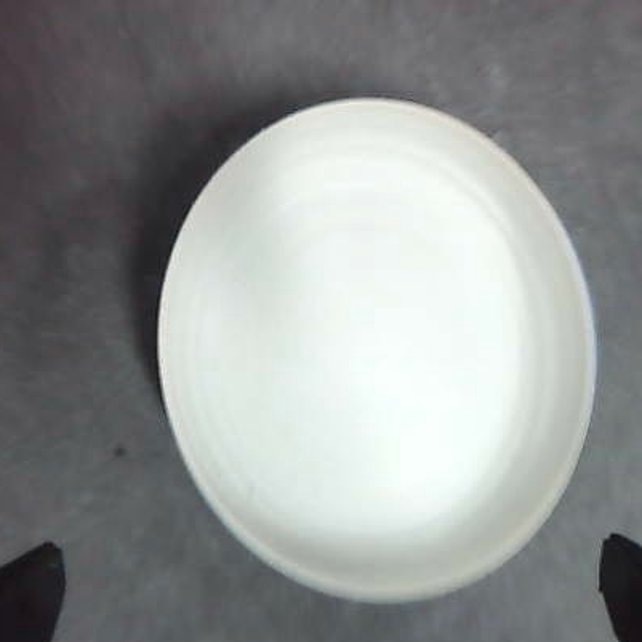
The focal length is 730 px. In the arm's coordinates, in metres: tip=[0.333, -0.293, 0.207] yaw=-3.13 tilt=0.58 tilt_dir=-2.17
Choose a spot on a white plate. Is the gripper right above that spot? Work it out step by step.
White plate: pixel (377, 345)
Spot straight below the gripper: (177, 504)
Offset right in the image ≈ 0.085 m
Offset up in the image ≈ 0.069 m
Image right, in the arm's axes = (cos(yaw), sin(yaw)) = (cos(-3.13), sin(-3.13)) = (-1.000, -0.012)
Image up, in the arm's axes = (-sin(yaw), cos(yaw)) = (0.012, -1.000)
Move = offset right · image right + offset up · image up = 0.085 · (-1.000, -0.012) + 0.069 · (0.012, -1.000) = (-0.084, -0.070) m
New position = tip + move = (0.333, -0.293) + (-0.084, -0.070) = (0.249, -0.363) m
Length of the move = √((-0.084)² + (-0.070)²) = 0.109 m
Lined up (within 0.02 m)? 0.109 ≥ 0.02, so no
